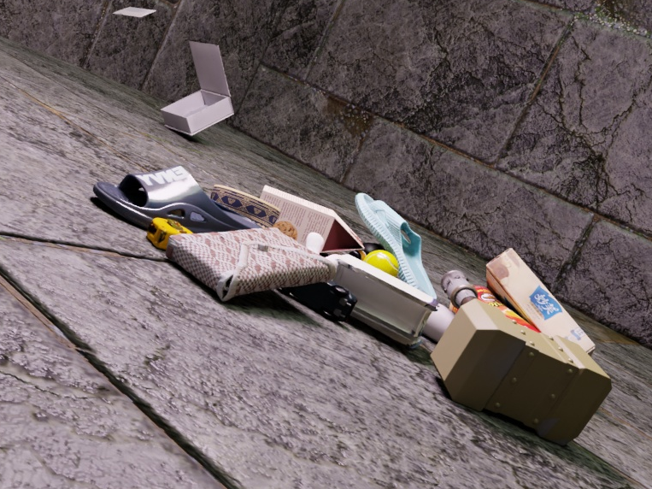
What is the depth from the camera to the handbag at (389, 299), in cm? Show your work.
Opposite edges: (328, 257), (432, 313)
Real size across the line of sight ≈ 16.6 cm
Size in pixels = √((432 - 328)² + (313 - 257)²) = 118 px
Focal length ≈ 780 px
Depth = focal length × real size / size in pixels = 780 × 16.6 / 118 = 109.7 cm
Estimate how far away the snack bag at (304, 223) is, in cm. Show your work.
Opposite edges: (262, 200), (361, 240)
Real size across the line of sight ≈ 19.7 cm
Size in pixels = √((361 - 262)² + (240 - 200)²) = 107 px
Depth = focal length × real size / size in pixels = 780 × 19.7 / 107 = 143.6 cm
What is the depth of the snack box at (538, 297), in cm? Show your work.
Opposite edges: (501, 253), (587, 353)
Real size across the line of sight ≈ 22.1 cm
Size in pixels = √((587 - 501)² + (353 - 253)²) = 132 px
Depth = focal length × real size / size in pixels = 780 × 22.1 / 132 = 130.6 cm
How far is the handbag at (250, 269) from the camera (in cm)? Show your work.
Opposite edges: (183, 269), (329, 259)
Real size across the line of sight ≈ 17.5 cm
Size in pixels = √((329 - 183)² + (269 - 259)²) = 146 px
Depth = focal length × real size / size in pixels = 780 × 17.5 / 146 = 93.5 cm
